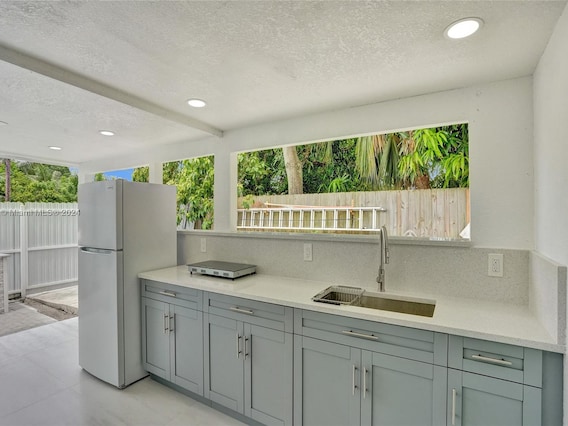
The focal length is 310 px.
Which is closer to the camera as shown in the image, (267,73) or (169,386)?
(267,73)

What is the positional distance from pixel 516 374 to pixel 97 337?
2841 millimetres

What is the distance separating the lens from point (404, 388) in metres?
1.57

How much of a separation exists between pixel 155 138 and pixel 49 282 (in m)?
4.00

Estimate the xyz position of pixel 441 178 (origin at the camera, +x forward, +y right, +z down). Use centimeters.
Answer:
(407, 204, -45)

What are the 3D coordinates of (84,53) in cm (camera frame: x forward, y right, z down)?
(160, -107, -85)

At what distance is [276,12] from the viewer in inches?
51.1

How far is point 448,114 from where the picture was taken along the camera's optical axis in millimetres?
2099

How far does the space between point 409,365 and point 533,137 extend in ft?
4.85

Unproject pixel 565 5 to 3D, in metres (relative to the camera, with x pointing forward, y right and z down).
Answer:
(1.26, 1.11, -0.82)

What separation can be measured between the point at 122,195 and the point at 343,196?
221 cm

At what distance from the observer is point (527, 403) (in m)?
1.36

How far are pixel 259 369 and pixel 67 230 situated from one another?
543 centimetres

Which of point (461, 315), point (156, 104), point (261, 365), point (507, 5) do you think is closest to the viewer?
point (507, 5)

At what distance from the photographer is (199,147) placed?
3305 mm

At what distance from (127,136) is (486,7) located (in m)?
3.13

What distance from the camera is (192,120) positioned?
9.01 ft

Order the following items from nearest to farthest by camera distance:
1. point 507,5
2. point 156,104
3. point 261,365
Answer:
point 507,5, point 261,365, point 156,104

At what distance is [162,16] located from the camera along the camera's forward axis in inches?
51.6

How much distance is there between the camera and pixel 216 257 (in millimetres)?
3076

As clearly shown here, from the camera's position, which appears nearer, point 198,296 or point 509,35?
point 509,35

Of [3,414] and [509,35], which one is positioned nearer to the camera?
[509,35]

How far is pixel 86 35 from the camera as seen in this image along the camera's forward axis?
1.44 m
